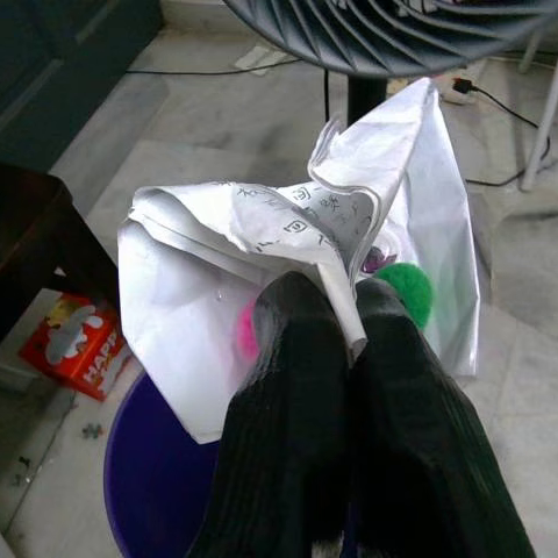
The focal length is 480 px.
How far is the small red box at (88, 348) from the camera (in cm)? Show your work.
Physical size ≈ 14.5 cm
Edges: (44, 319), (121, 370)
Size in the image = √((121 - 44)² + (370 - 319)²) = 92 px
Distance = focal length × physical size / size in the image = 480 × 14.5 / 92 = 75.7 cm
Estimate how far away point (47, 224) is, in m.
0.434
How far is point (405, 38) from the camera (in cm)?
27.7
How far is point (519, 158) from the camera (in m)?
0.988
